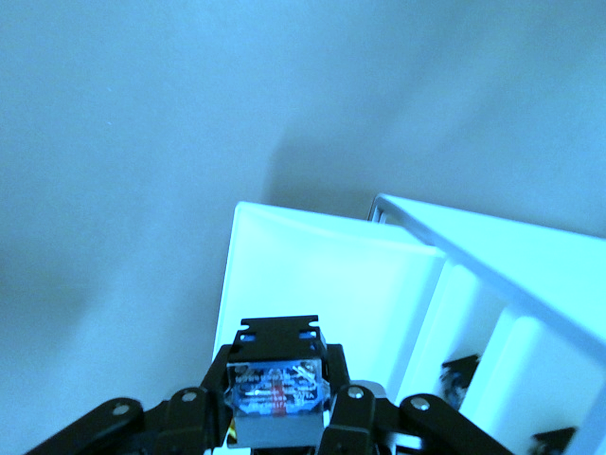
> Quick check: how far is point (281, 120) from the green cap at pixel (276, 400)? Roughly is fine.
285 millimeters
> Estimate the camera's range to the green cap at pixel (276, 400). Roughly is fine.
122 millimeters
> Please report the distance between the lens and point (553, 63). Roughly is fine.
380 millimeters
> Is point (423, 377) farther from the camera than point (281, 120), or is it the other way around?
point (281, 120)
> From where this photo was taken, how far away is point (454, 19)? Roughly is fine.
349 millimeters
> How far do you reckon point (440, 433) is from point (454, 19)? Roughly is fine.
376 millimeters
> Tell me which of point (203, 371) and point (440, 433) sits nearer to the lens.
point (440, 433)
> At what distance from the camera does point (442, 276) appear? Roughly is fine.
275 millimeters
